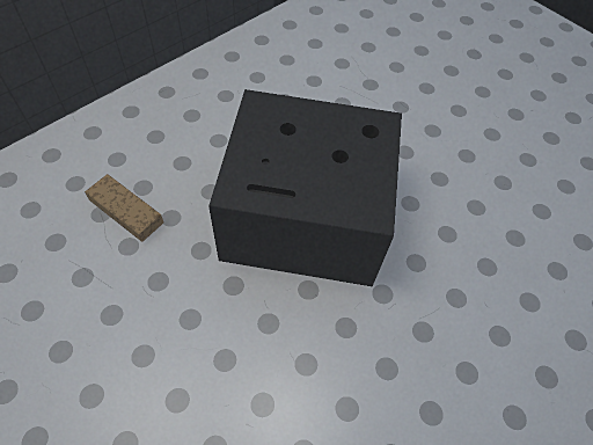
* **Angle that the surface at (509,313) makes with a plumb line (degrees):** 90
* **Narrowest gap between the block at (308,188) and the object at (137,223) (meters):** 0.051
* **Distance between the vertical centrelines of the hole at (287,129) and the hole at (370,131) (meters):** 0.060
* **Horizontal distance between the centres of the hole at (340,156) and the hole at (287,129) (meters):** 0.044
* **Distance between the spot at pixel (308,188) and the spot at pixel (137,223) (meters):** 0.142
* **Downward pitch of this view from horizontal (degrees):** 58
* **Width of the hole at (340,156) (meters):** 0.012
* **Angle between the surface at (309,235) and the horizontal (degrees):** 90
